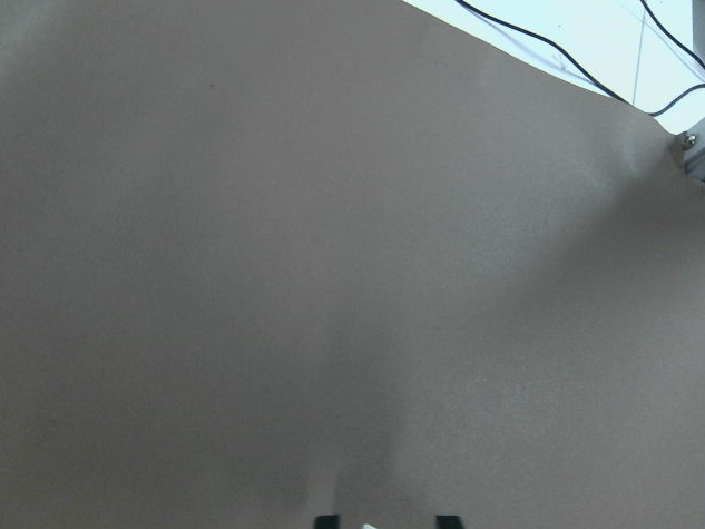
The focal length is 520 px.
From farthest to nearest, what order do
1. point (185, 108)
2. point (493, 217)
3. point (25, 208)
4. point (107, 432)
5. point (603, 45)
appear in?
point (603, 45)
point (493, 217)
point (185, 108)
point (25, 208)
point (107, 432)

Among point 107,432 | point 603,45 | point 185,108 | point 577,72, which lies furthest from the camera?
point 603,45

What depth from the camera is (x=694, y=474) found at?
8.78 inches

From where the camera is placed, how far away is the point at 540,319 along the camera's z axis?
0.23 m

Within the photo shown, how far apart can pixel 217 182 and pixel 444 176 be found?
0.354ft

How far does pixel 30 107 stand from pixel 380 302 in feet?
0.54

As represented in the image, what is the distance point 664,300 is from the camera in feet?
0.85

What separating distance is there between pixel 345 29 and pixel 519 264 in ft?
0.50

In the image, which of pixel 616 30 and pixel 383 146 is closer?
pixel 383 146

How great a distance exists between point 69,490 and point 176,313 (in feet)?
0.21

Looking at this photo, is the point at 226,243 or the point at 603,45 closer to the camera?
the point at 226,243

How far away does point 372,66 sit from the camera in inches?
10.67

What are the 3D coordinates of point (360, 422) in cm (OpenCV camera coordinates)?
(0.3, 6.0, 19.5)

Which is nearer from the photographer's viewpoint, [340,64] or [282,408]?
[282,408]

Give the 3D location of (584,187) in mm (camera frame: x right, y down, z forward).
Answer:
(123, -41, 275)

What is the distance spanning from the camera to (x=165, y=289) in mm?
195

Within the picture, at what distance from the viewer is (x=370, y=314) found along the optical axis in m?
0.21

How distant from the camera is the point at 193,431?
0.18 m

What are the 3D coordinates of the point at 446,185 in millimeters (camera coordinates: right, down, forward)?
(45, -38, 251)

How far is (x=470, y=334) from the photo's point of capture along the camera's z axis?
0.729 feet

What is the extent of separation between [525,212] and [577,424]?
0.335 ft

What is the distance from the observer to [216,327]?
0.638ft

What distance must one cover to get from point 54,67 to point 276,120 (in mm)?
96
